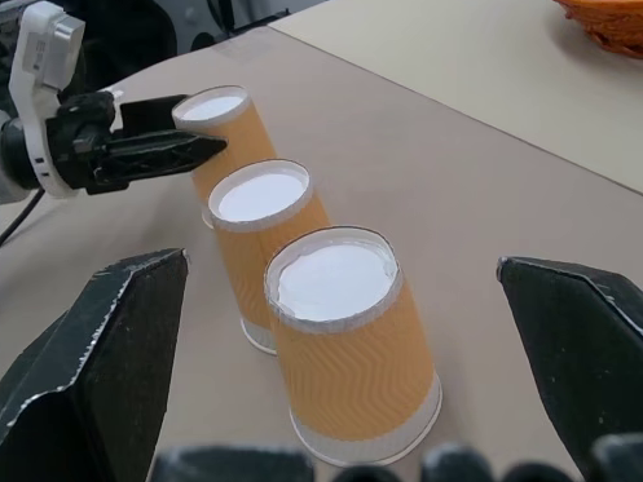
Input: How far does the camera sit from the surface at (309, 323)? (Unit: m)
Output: 0.177
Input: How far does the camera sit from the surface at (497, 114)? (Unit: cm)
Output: 42.2
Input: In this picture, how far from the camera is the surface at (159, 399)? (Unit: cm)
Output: 8.3
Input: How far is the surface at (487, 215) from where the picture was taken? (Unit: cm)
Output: 32.8
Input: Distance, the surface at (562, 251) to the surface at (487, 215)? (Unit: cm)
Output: 5.3
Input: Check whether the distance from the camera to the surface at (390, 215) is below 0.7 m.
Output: Yep.
